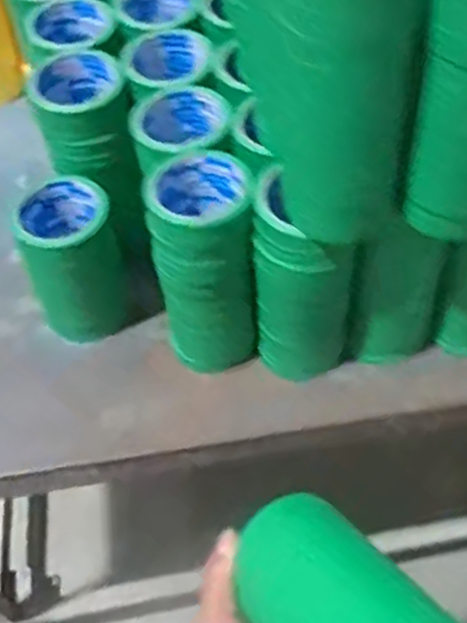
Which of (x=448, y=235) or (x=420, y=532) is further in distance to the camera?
(x=420, y=532)

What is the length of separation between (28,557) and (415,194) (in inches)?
42.49

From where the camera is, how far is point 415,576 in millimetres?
1437

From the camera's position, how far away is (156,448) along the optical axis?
80.2 centimetres

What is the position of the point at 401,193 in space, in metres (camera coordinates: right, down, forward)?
(0.133, -0.094, 0.588)

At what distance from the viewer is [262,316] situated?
766mm

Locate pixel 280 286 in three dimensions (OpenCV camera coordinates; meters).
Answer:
(0.045, -0.024, 0.711)

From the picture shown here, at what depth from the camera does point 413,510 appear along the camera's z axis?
56.37 inches

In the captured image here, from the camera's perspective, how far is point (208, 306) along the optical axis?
753 mm

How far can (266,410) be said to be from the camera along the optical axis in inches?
32.39

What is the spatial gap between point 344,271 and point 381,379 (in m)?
0.181

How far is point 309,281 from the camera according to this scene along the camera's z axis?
2.285ft

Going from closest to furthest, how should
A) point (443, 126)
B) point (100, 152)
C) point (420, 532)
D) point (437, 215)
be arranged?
point (443, 126), point (437, 215), point (100, 152), point (420, 532)

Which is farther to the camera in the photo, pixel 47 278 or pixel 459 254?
pixel 47 278

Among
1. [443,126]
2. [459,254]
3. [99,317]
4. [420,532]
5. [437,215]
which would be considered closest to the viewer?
[443,126]

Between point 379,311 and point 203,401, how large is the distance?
0.219 metres

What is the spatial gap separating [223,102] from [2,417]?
44.1cm

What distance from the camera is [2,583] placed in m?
1.319

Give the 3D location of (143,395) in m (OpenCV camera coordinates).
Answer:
(-0.097, 0.090, 0.843)

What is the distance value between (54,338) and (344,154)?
0.468m

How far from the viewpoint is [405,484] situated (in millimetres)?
1413

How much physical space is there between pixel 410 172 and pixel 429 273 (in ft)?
0.539

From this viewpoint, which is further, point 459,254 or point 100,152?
point 100,152
